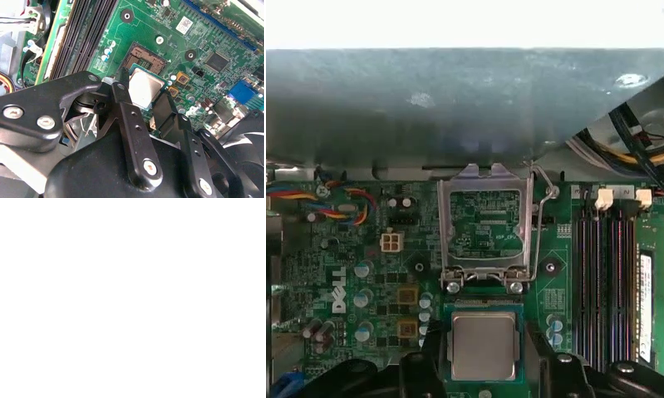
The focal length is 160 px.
[request] camera-to-point at x=254, y=77 minus camera-to-point at x=244, y=119? Measure in mm.
[reply] around 36mm
[request] What's the z-distance of the open socket at x=144, y=55 from the camera? Measure in mm.
[reply] around 168mm
[request] How far away does the cpu at x=143, y=87 sit from the point where this was shot? Measure in mm.
[reply] around 150mm
[request] Tell me the distance from the viewpoint to the point at x=21, y=120. Measure in mm.
[reply] around 59mm
[request] If I'm looking through this camera, how far away is the point at x=140, y=145? Measure in mm.
[reply] around 71mm
[request] The point at x=57, y=47 vs the point at x=125, y=117: is the first one farther from the camera? Answer yes or no.
[reply] yes
[request] Give the depth of the point at x=259, y=151 relative to the camera. Measure in mm.
[reply] around 131mm
[request] Quick check: how far is the cpu at x=143, y=87 from the point at x=259, y=151? Measure in mm.
[reply] around 109mm
